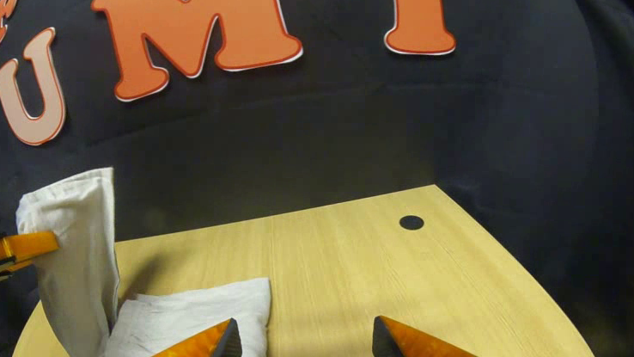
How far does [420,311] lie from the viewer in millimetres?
348

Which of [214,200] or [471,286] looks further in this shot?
[214,200]

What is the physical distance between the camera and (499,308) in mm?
311

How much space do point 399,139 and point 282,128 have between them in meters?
0.257

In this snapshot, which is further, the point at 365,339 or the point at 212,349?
the point at 365,339

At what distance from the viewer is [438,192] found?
0.651 m

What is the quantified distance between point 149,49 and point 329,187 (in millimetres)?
520

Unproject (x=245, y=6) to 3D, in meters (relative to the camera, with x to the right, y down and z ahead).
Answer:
(-0.114, -0.341, 0.376)

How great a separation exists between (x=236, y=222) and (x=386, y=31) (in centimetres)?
60.5

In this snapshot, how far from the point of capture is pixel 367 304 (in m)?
0.381

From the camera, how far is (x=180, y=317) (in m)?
0.354

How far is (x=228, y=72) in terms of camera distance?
0.452 m

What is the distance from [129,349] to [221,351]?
0.368 metres

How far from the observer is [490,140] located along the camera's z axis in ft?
1.958

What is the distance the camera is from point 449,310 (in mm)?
337

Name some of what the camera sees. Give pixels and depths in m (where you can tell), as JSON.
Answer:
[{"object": "bench", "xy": [347, 293], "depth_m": 0.411}, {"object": "trousers", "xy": [78, 267]}]

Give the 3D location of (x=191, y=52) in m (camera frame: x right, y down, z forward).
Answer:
(-0.218, -0.265, 0.411)

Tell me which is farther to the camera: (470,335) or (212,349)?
(470,335)
